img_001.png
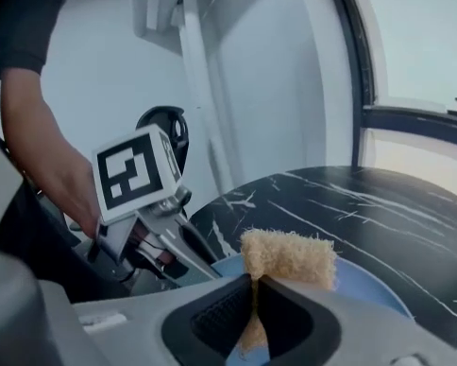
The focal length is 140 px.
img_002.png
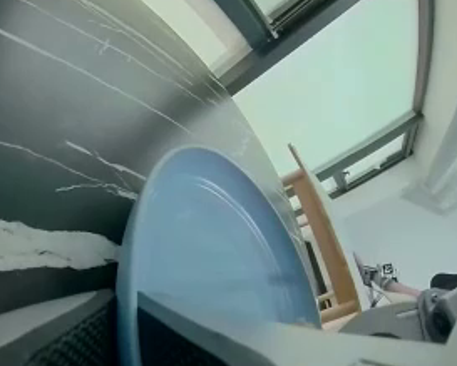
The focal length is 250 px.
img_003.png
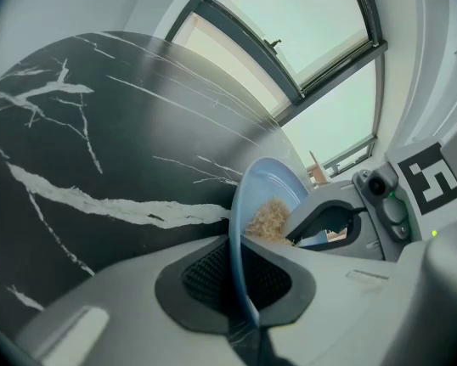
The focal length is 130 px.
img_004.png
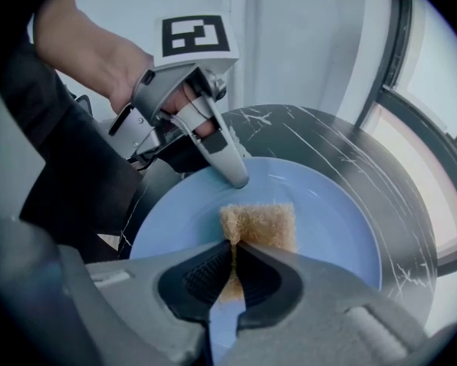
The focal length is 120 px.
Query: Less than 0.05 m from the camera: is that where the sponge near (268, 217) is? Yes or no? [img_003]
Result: No
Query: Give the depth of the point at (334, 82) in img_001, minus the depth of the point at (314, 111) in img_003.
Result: -0.538 m
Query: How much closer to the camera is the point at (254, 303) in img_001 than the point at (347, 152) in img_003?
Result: 1.590 m
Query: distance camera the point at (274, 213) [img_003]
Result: 0.129 m
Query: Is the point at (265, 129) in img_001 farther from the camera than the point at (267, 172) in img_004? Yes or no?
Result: Yes
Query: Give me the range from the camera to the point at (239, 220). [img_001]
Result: 0.293 m
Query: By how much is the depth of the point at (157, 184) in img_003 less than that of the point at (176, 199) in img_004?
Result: 0.027 m
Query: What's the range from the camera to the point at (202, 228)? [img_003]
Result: 0.106 m
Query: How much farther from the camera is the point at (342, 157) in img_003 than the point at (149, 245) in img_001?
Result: 1.654 m
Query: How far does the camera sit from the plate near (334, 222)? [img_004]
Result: 0.103 m
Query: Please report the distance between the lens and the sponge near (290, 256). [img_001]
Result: 0.090 m
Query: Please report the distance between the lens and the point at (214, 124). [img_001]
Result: 0.889 m
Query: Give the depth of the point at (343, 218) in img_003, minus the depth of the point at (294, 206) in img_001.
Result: -0.169 m
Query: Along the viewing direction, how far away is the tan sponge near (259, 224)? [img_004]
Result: 0.106 m
